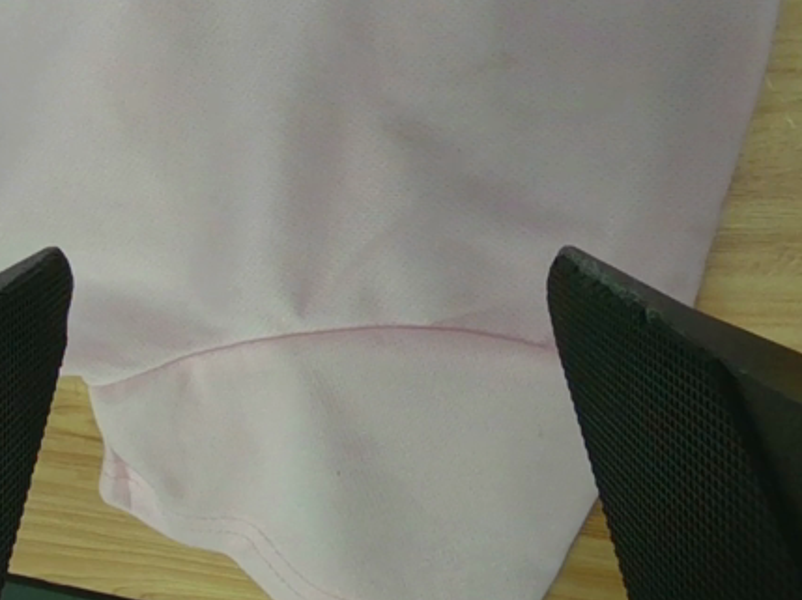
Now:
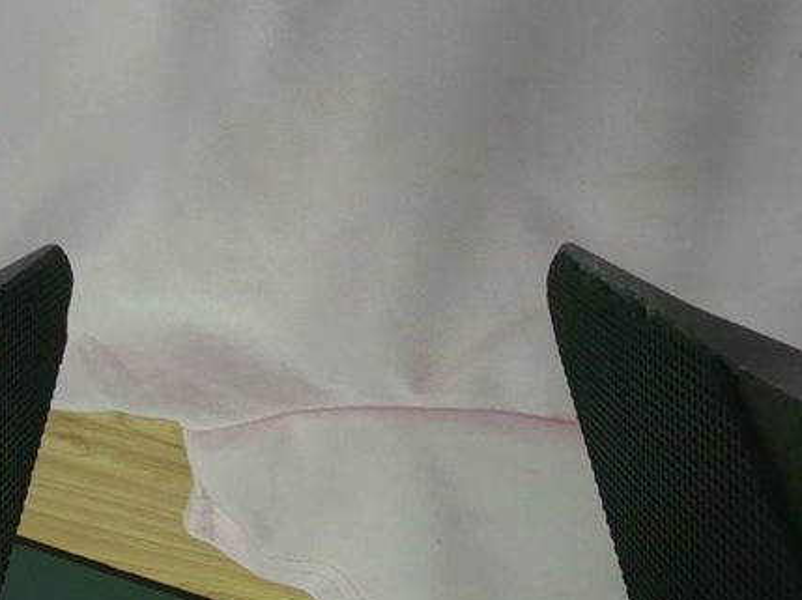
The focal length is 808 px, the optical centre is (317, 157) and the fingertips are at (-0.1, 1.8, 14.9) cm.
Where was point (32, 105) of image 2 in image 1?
out of view
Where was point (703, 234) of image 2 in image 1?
[547, 118]
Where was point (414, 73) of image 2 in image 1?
out of view
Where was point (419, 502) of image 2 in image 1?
[319, 434]
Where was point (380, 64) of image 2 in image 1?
out of view
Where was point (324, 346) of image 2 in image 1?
[213, 283]
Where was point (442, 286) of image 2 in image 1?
[315, 204]
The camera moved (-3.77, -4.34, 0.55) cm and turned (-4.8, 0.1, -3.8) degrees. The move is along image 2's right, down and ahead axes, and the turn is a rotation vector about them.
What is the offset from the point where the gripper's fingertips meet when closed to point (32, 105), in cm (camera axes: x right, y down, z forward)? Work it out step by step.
Same point in image 1: out of view, so can't triangulate
Estimated depth ≈ 26.6 cm
Right of the camera = (x − centre x) × depth ÷ focal length = (32 − 317) × 26.6 ÷ 808 = -9.4 cm
Down from the camera = (y − centre y) × depth ÷ focal length = (105 − 157) × 26.6 ÷ 808 = -1.7 cm
From the fingertips = (right, down, depth) − fingertips = (-9.4, -1.7, 26.6) − (-0.1, 1.8, 14.9) = (-9.3, -3.5, 11.7) cm
Is that point where the fingertips would close? no
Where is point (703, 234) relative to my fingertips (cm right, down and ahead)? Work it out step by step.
Same point in image 1: (547, 118)
Lens distortion: small
With the camera's turn undone = (547, 118) rotated by (4.8, -0.1, 3.8) degrees = (551, 65)
Parallax in y = 65 − 234 = -169 px
Pixels from centre = 65 − 157 = -92 px
Depth = (focal length × move down − pixels from centre × move ahead) ÷ parallax = (808 × (-4.34) − (-92) × 0.55) ÷ (-169) = (-3506.72 − (-50.6)) ÷ (-169) = -3456.12 ÷ (-169) = 20.5 cm
Right of the camera = (x − centre x) × depth ÷ focal length = (703 − 317) × 20.5 ÷ 808 = 9.8 cm
Down from the camera = (y − centre y) × depth ÷ focal length = (234 − 157) × 20.5 ÷ 808 = 2.0 cm
From the fingertips = (right, down, depth) − fingertips = (9.8, 2.0, 20.5) − (-0.1, 1.8, 14.9) = (9.9, 0.2, 5.6) cm
Is that point where the fingertips would close? no
